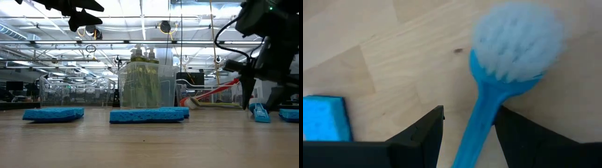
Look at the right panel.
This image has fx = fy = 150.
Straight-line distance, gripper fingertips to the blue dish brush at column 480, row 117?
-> 13 millimeters
